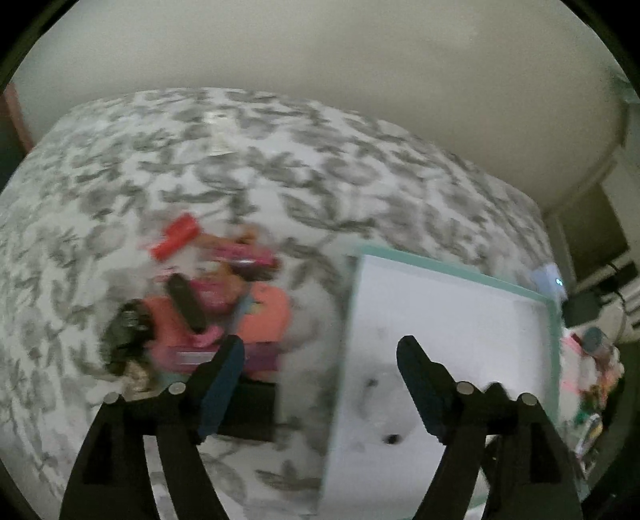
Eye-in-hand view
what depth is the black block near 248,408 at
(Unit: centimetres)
Its depth is about 13.5 centimetres.
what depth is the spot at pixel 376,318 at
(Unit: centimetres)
Its depth is about 20.1 centimetres.
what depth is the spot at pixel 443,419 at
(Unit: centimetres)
Its depth is about 6.4 centimetres.
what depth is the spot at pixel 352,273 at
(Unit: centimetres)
Its depth is about 21.7 centimetres.
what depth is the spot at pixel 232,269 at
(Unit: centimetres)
Its depth is about 17.5 centimetres.
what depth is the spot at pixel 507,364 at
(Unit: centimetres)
Its depth is about 20.1 centimetres.
